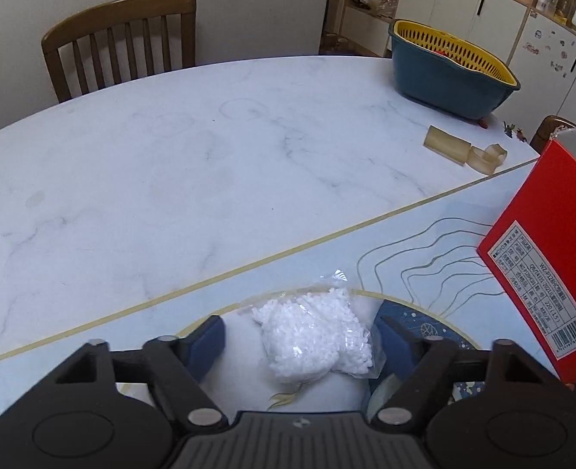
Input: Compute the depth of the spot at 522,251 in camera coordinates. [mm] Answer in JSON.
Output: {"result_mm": 174}
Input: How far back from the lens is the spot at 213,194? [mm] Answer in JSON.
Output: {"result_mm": 227}
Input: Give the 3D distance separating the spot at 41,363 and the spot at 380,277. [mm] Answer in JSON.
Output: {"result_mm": 216}
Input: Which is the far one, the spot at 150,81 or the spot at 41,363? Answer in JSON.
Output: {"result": "spot at 150,81"}
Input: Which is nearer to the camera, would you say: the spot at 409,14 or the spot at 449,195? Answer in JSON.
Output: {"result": "spot at 449,195"}
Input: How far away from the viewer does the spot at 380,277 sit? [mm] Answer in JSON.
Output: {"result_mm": 196}
